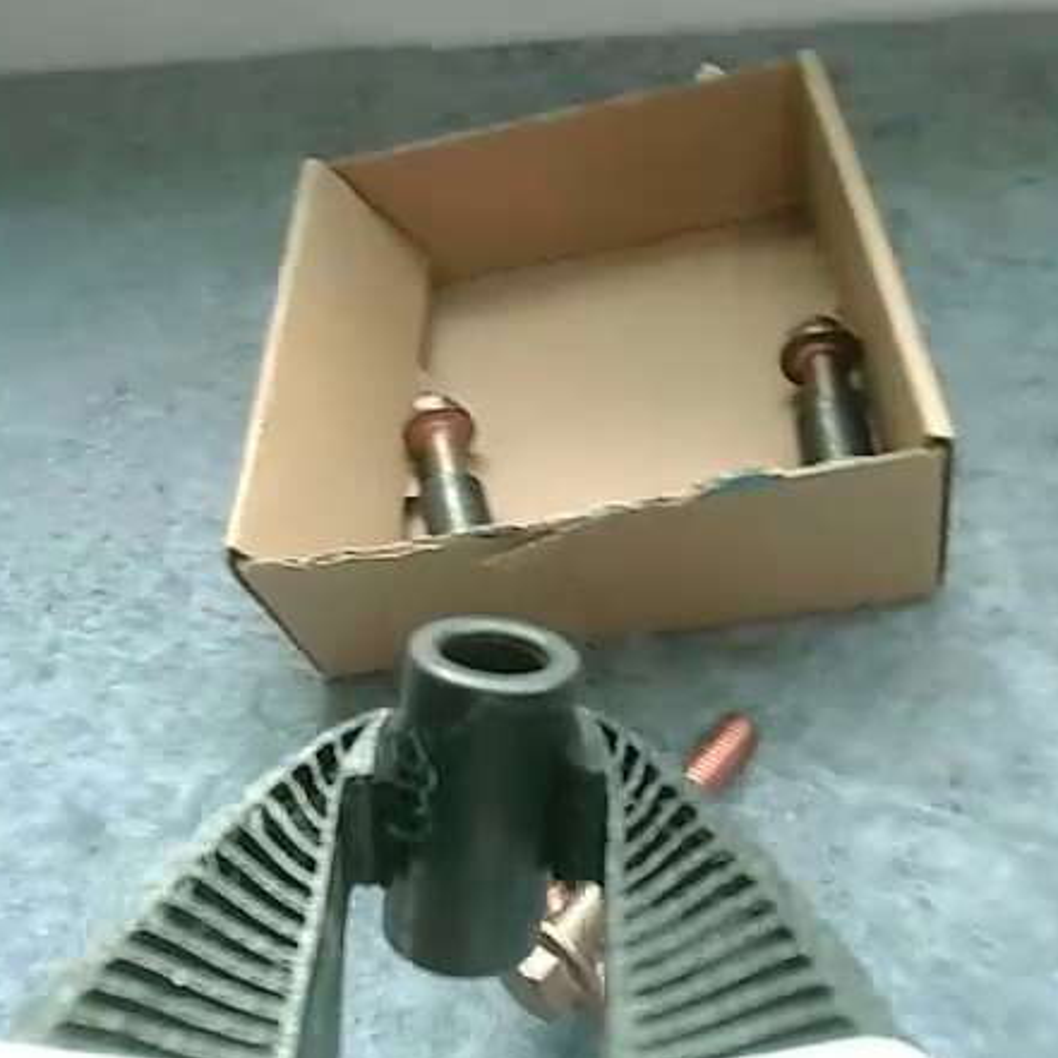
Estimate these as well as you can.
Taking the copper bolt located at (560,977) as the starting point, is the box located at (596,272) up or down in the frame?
up
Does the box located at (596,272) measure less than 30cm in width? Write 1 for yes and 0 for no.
1
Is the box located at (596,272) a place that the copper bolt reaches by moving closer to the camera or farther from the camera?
farther
